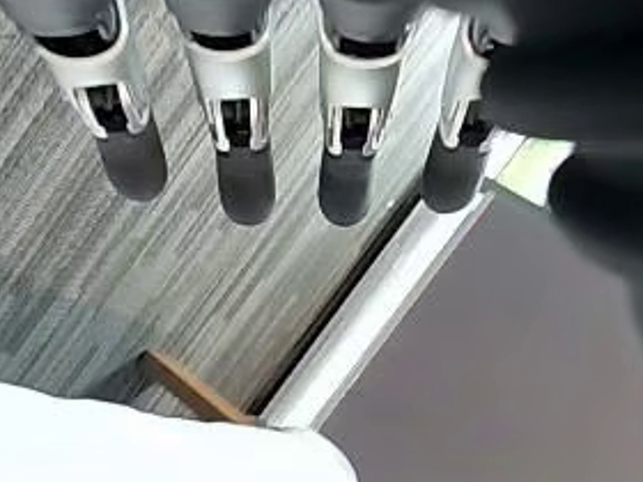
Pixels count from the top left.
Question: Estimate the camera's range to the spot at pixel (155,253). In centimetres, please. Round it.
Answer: The spot at pixel (155,253) sits about 115 centimetres away.

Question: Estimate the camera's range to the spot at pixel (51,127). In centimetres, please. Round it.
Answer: The spot at pixel (51,127) sits about 94 centimetres away.

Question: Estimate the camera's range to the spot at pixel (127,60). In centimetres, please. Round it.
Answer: The spot at pixel (127,60) sits about 13 centimetres away.

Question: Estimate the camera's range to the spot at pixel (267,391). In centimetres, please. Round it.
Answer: The spot at pixel (267,391) sits about 158 centimetres away.

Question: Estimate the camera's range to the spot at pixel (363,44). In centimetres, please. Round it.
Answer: The spot at pixel (363,44) sits about 15 centimetres away.

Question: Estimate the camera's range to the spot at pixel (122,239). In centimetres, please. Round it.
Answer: The spot at pixel (122,239) sits about 109 centimetres away.

